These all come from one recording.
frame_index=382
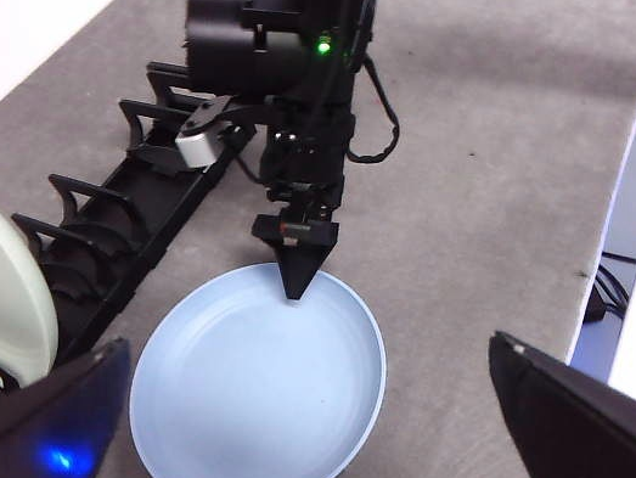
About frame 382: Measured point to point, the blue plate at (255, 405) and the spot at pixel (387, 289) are 14.5 cm apart.
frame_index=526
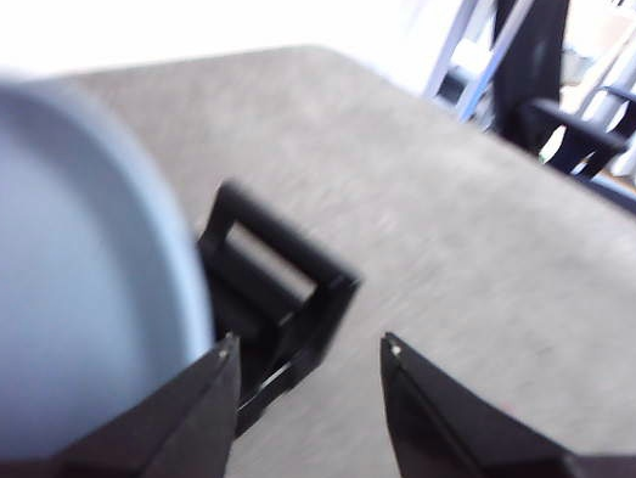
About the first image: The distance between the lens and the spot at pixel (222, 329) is 47.2 cm.
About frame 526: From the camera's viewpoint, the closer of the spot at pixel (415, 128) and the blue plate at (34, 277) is the blue plate at (34, 277).
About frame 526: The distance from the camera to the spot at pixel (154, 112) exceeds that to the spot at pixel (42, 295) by 36.0 cm.
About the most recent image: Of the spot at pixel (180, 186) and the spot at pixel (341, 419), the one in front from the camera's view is the spot at pixel (341, 419).
